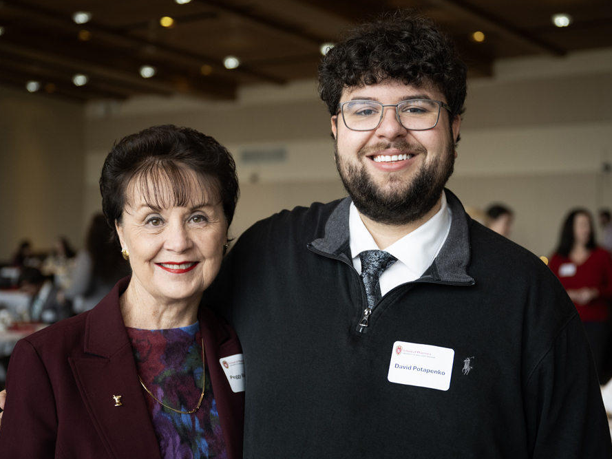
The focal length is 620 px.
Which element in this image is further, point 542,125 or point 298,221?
point 542,125

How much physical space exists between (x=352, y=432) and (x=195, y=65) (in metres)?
11.3

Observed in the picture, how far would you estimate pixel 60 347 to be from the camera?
1475mm

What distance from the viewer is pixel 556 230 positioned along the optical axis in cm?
1139

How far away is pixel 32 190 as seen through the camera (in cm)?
1576

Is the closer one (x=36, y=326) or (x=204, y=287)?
(x=204, y=287)

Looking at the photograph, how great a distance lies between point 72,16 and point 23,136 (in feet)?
23.7

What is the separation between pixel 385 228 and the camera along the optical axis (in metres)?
1.56

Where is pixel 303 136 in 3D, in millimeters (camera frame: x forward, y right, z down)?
(14096, -60, -2119)

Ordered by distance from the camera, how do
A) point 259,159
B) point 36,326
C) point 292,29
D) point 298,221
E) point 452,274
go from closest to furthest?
point 452,274
point 298,221
point 36,326
point 292,29
point 259,159

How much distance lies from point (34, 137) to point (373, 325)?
16.1m

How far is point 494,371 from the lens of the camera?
1.36 metres

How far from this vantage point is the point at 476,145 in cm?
1214

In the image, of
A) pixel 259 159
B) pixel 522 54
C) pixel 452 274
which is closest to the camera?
pixel 452 274

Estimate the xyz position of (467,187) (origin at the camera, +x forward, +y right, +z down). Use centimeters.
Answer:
(1222, 322, -84)

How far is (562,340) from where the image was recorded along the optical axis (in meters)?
1.34

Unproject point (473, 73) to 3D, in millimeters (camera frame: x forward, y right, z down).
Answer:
(11411, 3126, -2894)

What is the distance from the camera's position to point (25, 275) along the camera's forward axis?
7.19 meters

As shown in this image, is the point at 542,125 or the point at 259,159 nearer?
the point at 542,125

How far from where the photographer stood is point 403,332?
55.7 inches

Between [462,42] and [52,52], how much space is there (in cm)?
709

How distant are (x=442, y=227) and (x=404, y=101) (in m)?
0.33

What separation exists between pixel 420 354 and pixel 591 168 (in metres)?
11.0
